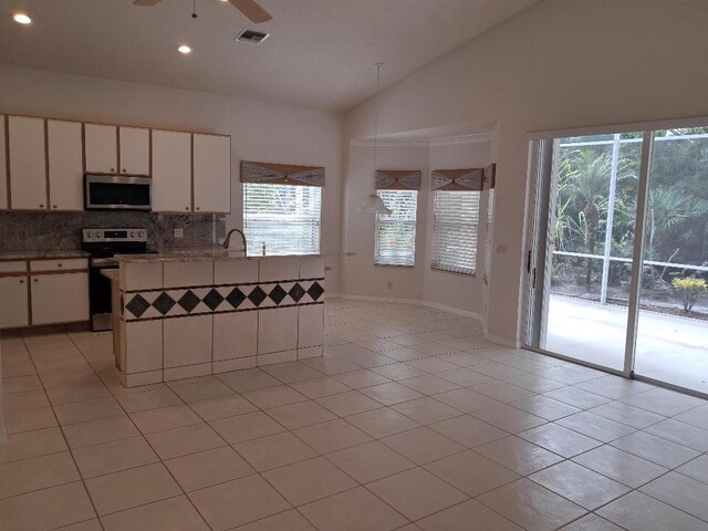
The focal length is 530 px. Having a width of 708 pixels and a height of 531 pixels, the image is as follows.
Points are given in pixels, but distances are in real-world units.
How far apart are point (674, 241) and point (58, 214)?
6110 mm

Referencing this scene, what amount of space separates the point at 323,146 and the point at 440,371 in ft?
13.9

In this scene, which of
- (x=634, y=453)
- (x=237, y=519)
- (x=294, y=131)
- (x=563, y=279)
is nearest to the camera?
(x=237, y=519)

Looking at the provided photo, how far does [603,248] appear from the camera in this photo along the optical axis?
4867 millimetres

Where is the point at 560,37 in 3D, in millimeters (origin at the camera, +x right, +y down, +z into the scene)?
(1930, -2137, 4926)

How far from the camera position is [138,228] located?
20.4ft

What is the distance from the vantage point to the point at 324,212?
7.83 metres

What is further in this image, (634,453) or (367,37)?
(367,37)

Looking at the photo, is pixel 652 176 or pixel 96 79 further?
pixel 96 79

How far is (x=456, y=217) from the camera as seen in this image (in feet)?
23.9

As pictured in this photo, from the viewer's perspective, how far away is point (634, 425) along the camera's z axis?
361 centimetres

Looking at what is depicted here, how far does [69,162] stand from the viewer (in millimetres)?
5512

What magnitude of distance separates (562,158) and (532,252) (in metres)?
0.97

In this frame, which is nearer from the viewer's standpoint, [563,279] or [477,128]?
[563,279]

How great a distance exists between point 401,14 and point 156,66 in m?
2.73

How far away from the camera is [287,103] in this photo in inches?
287

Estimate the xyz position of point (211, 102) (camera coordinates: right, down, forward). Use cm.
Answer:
(-181, -208, 671)

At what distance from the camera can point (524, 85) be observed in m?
5.28

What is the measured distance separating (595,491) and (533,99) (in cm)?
377

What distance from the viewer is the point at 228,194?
6520 mm

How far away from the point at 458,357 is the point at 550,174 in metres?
2.05

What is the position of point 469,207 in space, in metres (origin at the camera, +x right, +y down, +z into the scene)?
(1.55, -0.78, 7.08)

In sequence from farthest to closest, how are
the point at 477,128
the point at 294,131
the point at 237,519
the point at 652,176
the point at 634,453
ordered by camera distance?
the point at 294,131 → the point at 477,128 → the point at 652,176 → the point at 634,453 → the point at 237,519
